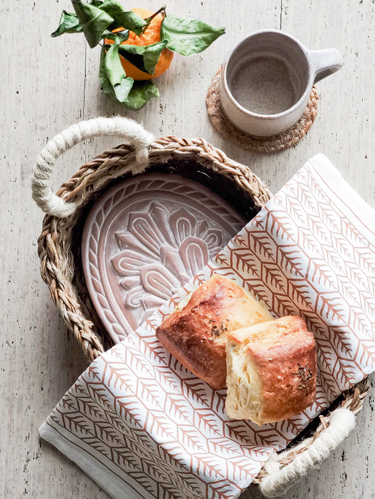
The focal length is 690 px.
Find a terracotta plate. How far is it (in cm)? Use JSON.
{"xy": [149, 244], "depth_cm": 66.8}
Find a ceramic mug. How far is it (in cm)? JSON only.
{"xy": [272, 82], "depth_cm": 67.6}
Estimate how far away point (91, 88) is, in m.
0.703
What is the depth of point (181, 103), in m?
0.700
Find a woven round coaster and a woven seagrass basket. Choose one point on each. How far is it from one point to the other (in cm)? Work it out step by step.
Woven round coaster: pixel (252, 141), depth ≈ 68.1 cm
Woven seagrass basket: pixel (74, 219), depth ≈ 64.6 cm
Offset across the image ≈ 18.8 cm
Depth offset = 68.1 - 64.6 = 3.5 cm
Total distance = √(offset across the image² + depth offset²) = √(18.8² + 3.5²) = 19.1 cm
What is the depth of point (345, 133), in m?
0.702
